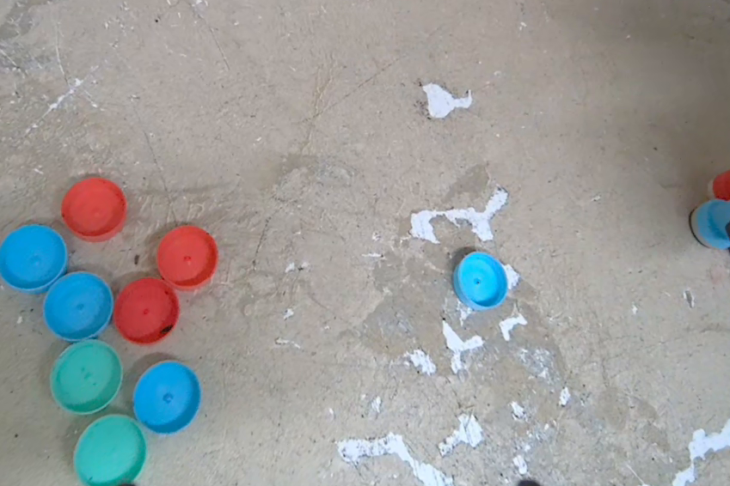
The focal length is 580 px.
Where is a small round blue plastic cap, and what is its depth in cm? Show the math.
Position in the image: (33, 250)
Opposite edges: (7, 236), (55, 280)
Apparent size = √((55 - 7)² + (280 - 236)²) = 65 px
Physical size ≈ 2.6 cm
Distance from the camera = focal length × physical size / apparent size = 580 × 2.6 / 65 = 23.2 cm
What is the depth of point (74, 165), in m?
0.263
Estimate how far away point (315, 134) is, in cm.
29.9
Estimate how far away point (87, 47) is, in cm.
28.5
